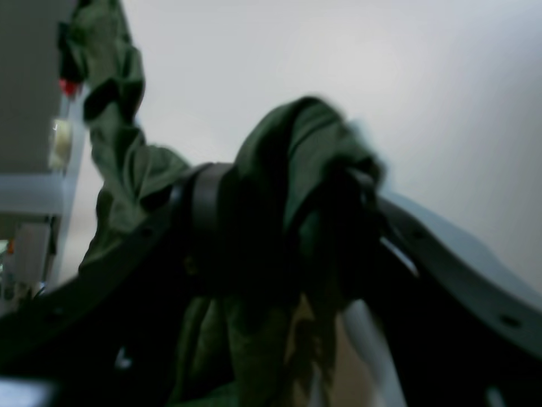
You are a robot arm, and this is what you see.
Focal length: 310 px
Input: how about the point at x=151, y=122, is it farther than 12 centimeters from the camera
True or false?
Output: True.
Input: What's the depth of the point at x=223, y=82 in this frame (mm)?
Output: 199
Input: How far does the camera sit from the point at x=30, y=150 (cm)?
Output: 59.7
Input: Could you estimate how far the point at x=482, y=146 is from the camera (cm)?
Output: 9.3
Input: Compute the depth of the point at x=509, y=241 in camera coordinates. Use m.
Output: 0.087
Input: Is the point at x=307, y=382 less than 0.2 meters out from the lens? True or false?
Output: True.
